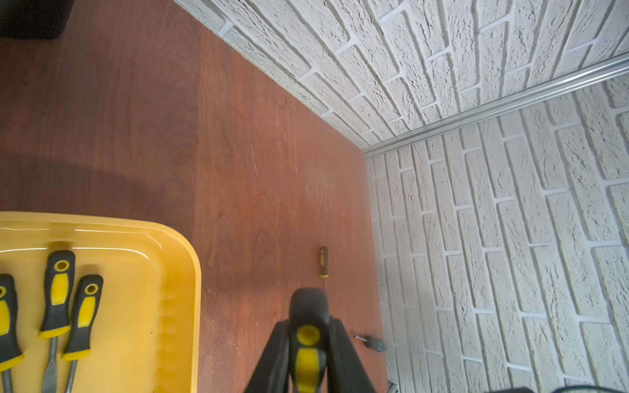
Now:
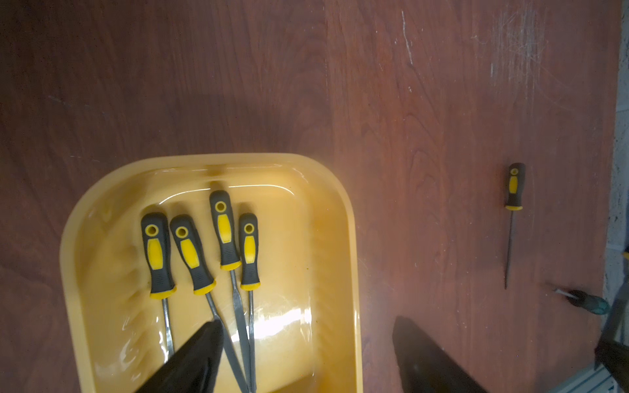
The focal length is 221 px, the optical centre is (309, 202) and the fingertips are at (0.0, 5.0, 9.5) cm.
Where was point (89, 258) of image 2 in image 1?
out of view
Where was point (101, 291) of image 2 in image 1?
out of view
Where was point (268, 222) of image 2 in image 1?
[114, 284]
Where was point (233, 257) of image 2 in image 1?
[61, 321]
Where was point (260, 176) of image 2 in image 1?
[114, 240]
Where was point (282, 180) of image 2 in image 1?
[139, 245]
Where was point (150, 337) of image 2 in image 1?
out of view
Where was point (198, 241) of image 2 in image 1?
[15, 305]
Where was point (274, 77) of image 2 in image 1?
[147, 164]
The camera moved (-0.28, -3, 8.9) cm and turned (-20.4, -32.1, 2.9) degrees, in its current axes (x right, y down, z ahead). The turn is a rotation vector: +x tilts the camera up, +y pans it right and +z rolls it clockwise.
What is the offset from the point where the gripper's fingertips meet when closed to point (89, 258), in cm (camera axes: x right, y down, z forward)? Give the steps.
Same point in image 1: out of view, so can't triangulate
Estimated depth ≈ 12.2 cm
Right of the camera ≈ -12.2 cm
Down from the camera ≈ 2.9 cm
Offset = (right, down, depth) - fingertips = (-12.2, 2.9, 12.2) - (0.0, 5.0, 9.5) = (-12.2, -2.1, 2.7) cm
Is that point where the fingertips would close? no
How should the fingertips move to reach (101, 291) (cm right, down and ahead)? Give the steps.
Same point in image 1: out of view, so can't triangulate
Estimated depth ≈ 13.1 cm
Right of the camera ≈ -12.4 cm
Down from the camera ≈ 4.9 cm
Offset = (right, down, depth) - fingertips = (-12.4, 4.9, 13.1) - (0.0, 5.0, 9.5) = (-12.4, -0.1, 3.6) cm
Is that point where the fingertips would close? no
